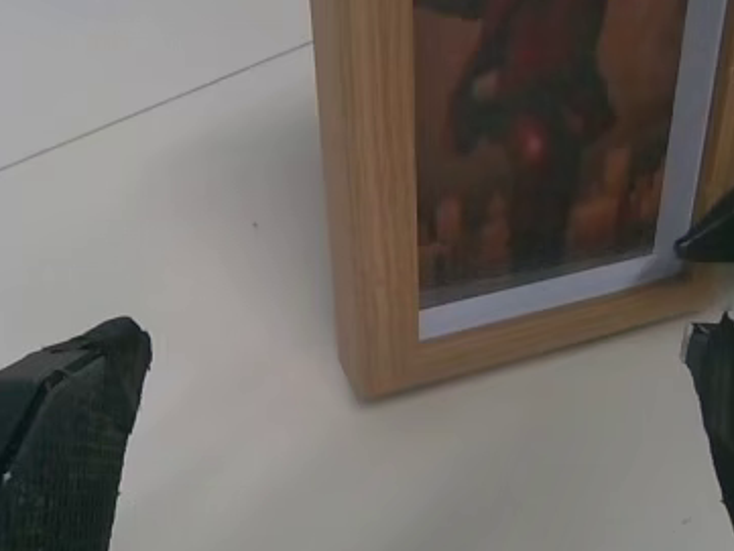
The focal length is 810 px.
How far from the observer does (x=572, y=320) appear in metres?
0.223

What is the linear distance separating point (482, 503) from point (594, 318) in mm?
63

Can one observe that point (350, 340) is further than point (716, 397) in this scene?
Yes

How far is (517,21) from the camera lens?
0.181m

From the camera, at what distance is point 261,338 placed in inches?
8.90

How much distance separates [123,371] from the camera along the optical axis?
0.315ft

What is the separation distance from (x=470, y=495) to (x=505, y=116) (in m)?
0.093

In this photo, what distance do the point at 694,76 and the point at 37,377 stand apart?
17.9 centimetres

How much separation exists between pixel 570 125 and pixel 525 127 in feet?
0.041

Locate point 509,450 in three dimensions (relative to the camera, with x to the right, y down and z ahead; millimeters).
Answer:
(37, 45, 207)

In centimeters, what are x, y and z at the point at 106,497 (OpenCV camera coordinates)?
(-2.9, 2.5, 8.8)

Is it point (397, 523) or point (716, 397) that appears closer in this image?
point (716, 397)

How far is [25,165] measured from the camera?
0.884 ft

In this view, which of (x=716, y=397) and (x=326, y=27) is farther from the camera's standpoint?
(x=326, y=27)

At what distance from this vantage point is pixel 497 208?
0.201 m

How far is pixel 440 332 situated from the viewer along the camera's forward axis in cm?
21.1

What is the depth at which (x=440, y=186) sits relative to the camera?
0.630 feet

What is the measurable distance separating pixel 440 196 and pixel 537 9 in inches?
1.88

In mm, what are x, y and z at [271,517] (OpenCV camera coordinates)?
(-23, 58, 190)

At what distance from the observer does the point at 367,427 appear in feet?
0.691

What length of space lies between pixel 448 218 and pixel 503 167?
0.018 meters
